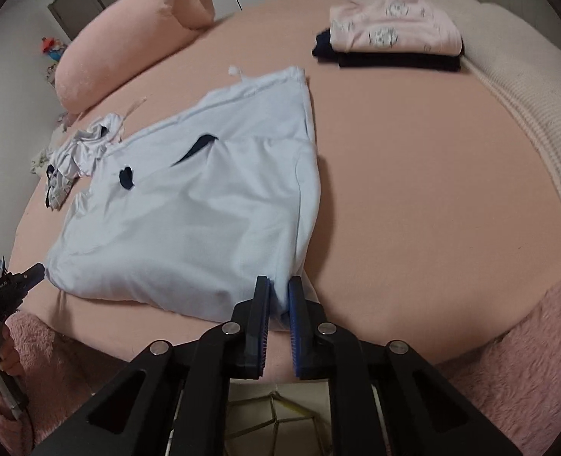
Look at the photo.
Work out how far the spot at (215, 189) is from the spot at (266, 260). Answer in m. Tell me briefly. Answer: Measured point to point, the spot at (215, 189) and the spot at (266, 260) are 0.088 meters apart.
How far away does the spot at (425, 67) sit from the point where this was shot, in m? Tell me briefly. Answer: The camera is separated from the spot at (425, 67) by 0.237 meters.
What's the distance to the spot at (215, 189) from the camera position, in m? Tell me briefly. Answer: The camera sees the spot at (215, 189) at a depth of 0.193 meters.
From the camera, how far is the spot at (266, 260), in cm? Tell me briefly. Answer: The spot at (266, 260) is at a depth of 14.0 centimeters.
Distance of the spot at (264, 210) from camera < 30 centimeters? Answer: yes
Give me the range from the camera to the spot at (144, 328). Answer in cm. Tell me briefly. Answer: The depth of the spot at (144, 328) is 17.5 centimeters.
